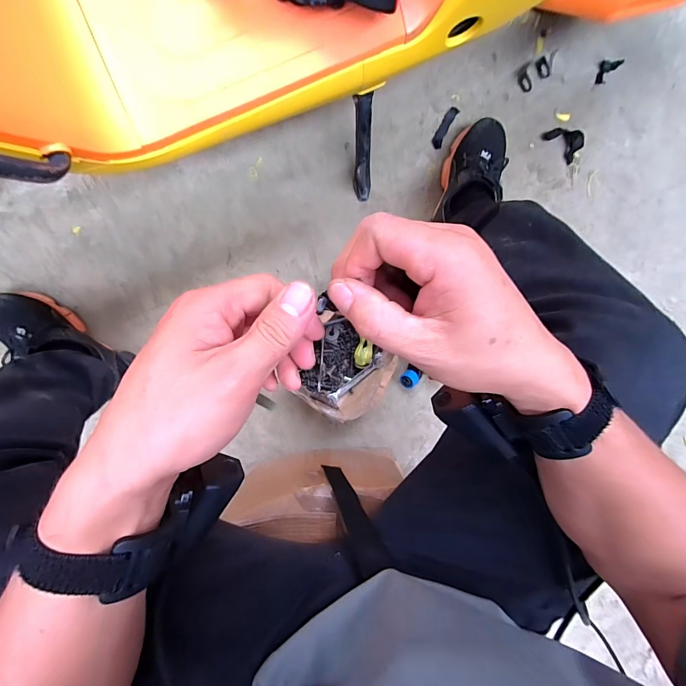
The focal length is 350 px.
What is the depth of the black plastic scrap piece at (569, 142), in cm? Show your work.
Endpoints: (543, 132), (572, 162)
Physical size ≈ 8.2 cm
Size in the image = √((572 - 543)² + (162 - 132)²) = 42 px
Distance from the camera = focal length · physical size / size in the image = 350 · 8.2 / 42 = 68.3 cm
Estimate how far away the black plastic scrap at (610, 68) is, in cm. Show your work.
Endpoints: (595, 85), (622, 58)
Physical size ≈ 7.5 cm
Size in the image = √((622 - 595)² + (85 - 58)²) = 38 px
Distance from the camera = focal length · physical size / size in the image = 350 · 7.5 / 38 = 69.1 cm
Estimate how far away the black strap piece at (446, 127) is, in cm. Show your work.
Endpoints: (455, 106), (433, 148)
Physical size ≈ 9.0 cm
Size in the image = √((455 - 433)² + (148 - 106)²) = 47 px
Distance from the camera = focal length · physical size / size in the image = 350 · 9.0 / 47 = 67.0 cm
